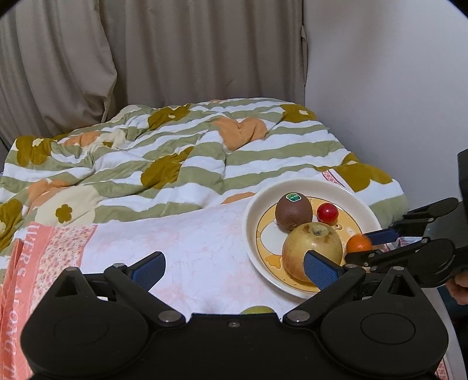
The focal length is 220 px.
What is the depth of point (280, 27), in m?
0.96
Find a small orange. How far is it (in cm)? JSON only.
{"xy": [358, 243], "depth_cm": 23.0}
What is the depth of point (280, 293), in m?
0.24
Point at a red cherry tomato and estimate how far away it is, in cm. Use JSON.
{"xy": [328, 212], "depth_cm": 29.5}
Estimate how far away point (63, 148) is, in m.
0.74
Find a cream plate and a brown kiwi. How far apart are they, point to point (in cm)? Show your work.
Cream plate: at (254, 210), depth ≈ 30.5 cm
Brown kiwi: at (293, 208), depth ≈ 28.1 cm
Gap across the image ≈ 4.9 cm
Depth gap = 30.5 − 28.1 = 2.4 cm
Total distance = √(gap across the image² + depth gap²) = √(4.9² + 2.4²) = 5.5 cm
